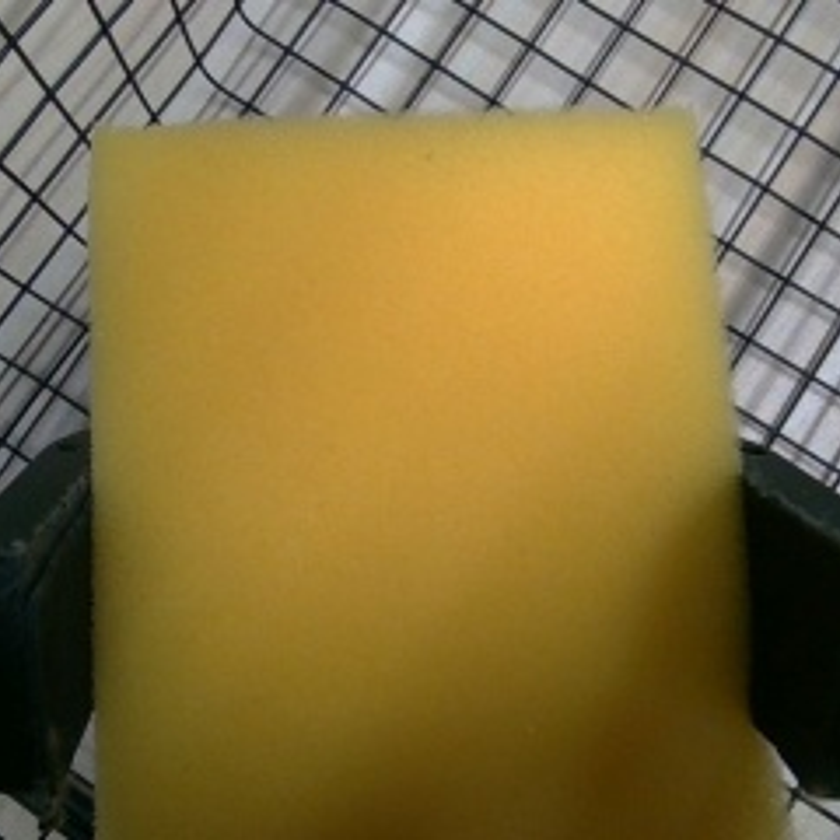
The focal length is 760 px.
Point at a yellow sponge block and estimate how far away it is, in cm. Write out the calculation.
Location: (421, 568)
Edge pixels: (96, 488), (736, 475)
Span in pixels = sqrt((736 - 96)**2 + (488 - 475)**2) = 640 px
True span ~ 6.6 cm
Distance from the camera = focal length * true span / span in pixels = 760 * 6.6 / 640 = 7.8 cm
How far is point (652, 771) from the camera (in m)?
0.075
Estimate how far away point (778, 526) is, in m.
0.074
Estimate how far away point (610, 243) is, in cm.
7.8
